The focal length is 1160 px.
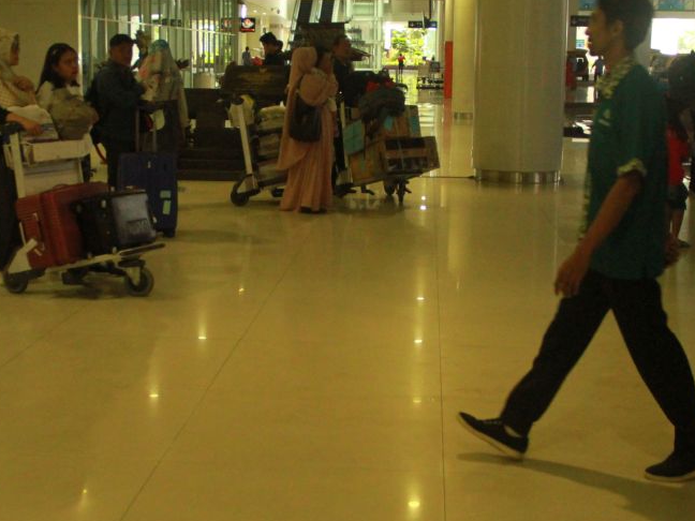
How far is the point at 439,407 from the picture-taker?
492 centimetres

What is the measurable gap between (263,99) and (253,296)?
21.4 ft

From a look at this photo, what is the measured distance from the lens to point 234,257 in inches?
334

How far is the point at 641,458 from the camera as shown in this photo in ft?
14.2

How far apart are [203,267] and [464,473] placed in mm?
4239

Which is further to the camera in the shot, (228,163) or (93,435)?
(228,163)

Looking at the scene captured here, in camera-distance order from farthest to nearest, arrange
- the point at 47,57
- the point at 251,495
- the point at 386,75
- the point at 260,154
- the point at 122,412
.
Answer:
1. the point at 386,75
2. the point at 260,154
3. the point at 47,57
4. the point at 122,412
5. the point at 251,495

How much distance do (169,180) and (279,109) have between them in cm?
247

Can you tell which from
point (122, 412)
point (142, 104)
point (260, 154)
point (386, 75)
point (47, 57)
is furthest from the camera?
point (386, 75)

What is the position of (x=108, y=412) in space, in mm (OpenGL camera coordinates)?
(-979, -623, -4754)

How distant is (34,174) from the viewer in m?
7.25

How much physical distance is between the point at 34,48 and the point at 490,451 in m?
27.1

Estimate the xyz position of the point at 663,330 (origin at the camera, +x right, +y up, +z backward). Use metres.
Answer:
(1.07, -0.24, -3.99)

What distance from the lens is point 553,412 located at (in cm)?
490

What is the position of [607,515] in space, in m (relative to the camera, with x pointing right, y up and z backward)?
(0.84, -0.82, -3.79)

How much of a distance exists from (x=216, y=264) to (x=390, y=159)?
356cm

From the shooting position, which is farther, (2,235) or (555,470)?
(2,235)

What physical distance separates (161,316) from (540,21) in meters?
7.90

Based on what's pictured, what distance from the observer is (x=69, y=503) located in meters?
3.77

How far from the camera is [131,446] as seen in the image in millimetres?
4337

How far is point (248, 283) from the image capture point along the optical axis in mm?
7507

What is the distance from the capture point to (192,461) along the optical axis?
4.18 m

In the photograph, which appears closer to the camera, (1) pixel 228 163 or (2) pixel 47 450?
(2) pixel 47 450
